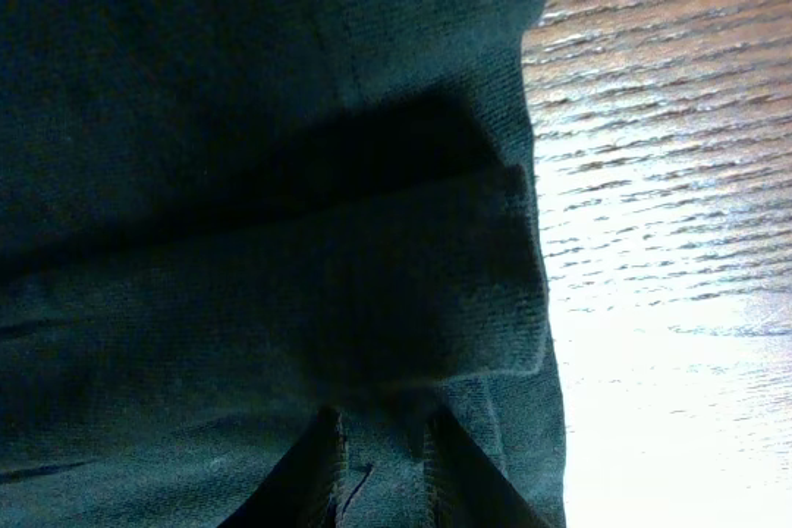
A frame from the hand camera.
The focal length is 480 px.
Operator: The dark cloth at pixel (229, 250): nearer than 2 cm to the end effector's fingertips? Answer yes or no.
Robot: No
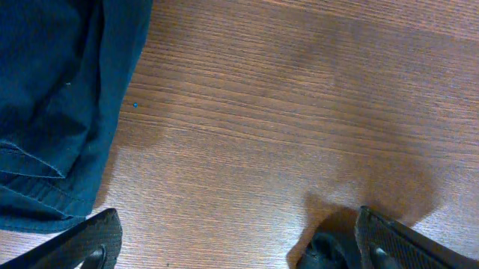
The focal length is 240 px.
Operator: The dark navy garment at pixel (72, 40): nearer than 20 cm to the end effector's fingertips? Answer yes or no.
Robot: Yes
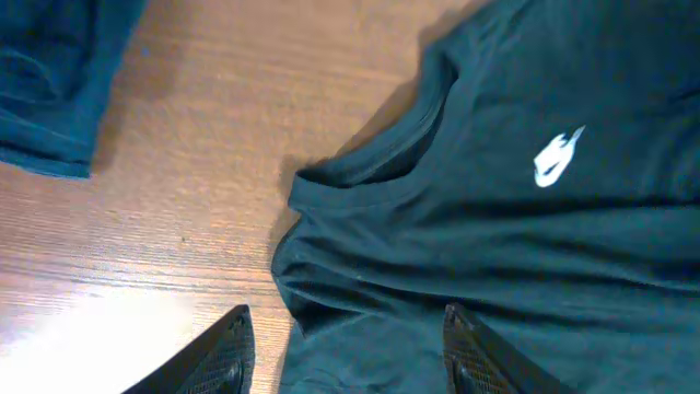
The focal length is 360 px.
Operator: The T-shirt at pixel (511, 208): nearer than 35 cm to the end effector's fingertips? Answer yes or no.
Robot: Yes
